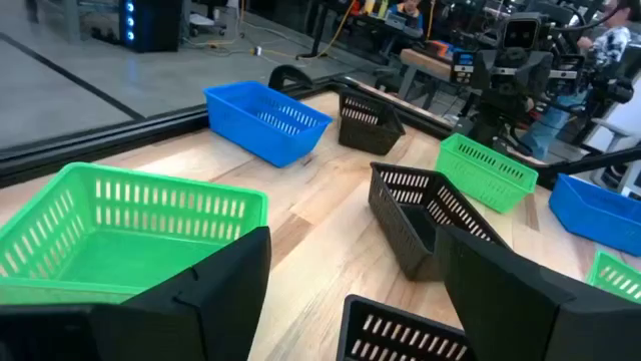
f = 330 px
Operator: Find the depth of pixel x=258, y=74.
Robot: 3.585m.
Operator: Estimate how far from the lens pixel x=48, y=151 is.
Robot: 0.314m.
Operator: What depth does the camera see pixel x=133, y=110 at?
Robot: 2.181m.
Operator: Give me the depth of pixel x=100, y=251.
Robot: 0.256m.
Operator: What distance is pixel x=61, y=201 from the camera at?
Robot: 0.233m.
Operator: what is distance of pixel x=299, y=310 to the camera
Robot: 0.264m.
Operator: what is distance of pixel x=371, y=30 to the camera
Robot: 4.946m.
